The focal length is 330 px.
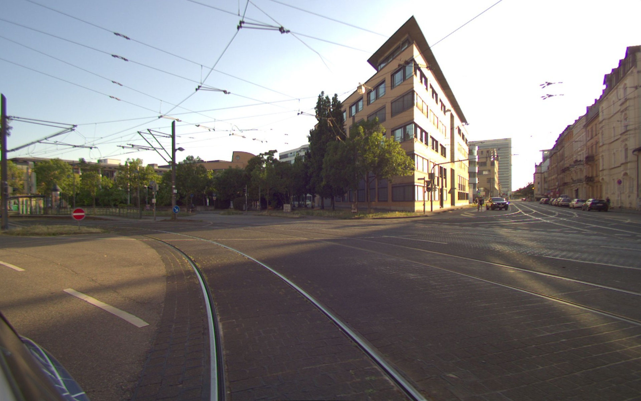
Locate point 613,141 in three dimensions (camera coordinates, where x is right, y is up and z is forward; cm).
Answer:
(4121, 774, 4610)

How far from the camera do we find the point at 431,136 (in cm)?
4787

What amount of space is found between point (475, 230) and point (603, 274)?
8.24 m

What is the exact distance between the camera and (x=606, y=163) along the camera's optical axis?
47834 millimetres

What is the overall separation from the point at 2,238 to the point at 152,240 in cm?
872

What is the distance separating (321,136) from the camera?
41.6 meters

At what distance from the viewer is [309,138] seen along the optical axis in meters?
47.9

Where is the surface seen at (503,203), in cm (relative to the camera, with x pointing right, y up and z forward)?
(2412, -46, 4276)

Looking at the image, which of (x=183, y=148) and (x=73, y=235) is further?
(x=183, y=148)

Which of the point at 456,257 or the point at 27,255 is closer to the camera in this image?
the point at 456,257

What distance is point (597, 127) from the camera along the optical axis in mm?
55002

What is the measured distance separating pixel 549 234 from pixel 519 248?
4337 mm

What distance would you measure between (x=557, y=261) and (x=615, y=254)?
230 centimetres

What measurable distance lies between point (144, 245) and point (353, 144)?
22692mm

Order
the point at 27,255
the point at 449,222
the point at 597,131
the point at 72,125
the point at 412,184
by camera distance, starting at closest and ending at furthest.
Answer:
the point at 27,255
the point at 449,222
the point at 72,125
the point at 412,184
the point at 597,131

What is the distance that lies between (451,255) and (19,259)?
38.0 feet

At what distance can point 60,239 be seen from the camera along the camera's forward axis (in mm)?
14098

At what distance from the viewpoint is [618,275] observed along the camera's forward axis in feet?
19.6

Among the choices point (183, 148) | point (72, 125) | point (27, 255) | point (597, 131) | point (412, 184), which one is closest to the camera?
point (27, 255)

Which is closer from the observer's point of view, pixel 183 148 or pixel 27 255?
pixel 27 255

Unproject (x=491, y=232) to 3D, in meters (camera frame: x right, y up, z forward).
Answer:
(7.18, -1.30, 13.56)

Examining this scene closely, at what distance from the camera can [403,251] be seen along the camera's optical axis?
9.24 m

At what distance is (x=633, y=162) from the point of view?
3796cm
